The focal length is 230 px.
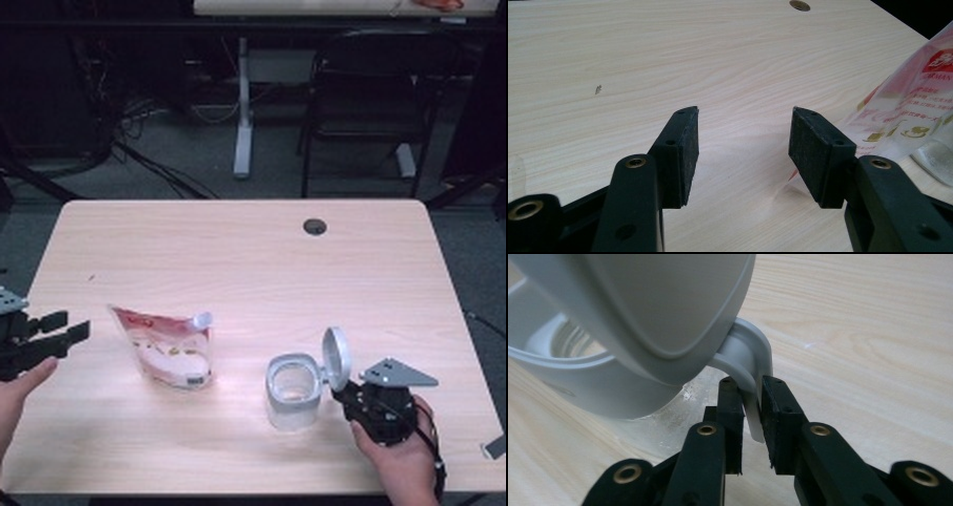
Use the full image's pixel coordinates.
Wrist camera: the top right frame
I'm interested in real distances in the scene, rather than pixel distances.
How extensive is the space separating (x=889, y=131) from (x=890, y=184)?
99mm

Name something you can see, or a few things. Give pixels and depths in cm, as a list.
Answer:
- pouch (911, 105): 13.1 cm

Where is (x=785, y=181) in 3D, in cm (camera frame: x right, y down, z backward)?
(6.0, 6.1, -24.7)

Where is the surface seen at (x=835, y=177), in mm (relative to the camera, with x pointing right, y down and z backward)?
(38, 19, -82)

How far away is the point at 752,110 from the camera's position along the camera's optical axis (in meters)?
0.298

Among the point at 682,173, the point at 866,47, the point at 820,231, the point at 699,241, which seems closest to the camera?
the point at 682,173

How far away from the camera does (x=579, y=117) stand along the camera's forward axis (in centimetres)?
24.7

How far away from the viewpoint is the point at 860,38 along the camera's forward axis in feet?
1.543

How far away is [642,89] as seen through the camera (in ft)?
0.935

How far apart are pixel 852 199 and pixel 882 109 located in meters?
0.074

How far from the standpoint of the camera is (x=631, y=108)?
266 millimetres

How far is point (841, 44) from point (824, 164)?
1.440 feet

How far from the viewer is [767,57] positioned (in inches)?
14.67

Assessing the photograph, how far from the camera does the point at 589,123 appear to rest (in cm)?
24.5

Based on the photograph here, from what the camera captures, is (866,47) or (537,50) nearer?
(537,50)

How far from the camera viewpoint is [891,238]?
0.167 feet
